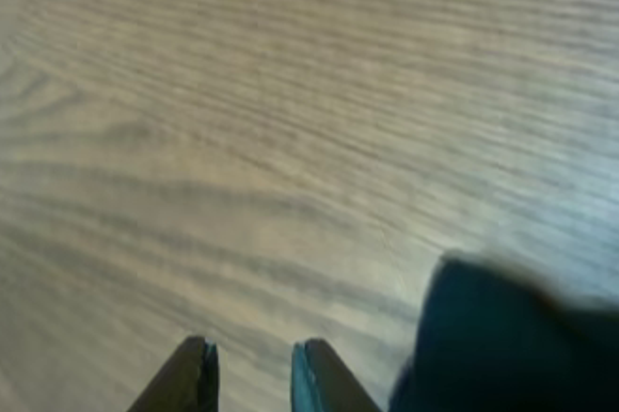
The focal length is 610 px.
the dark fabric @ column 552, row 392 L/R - Right
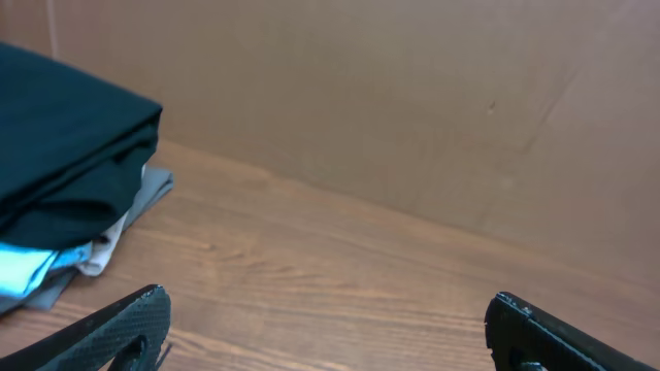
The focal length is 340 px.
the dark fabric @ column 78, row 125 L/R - Left
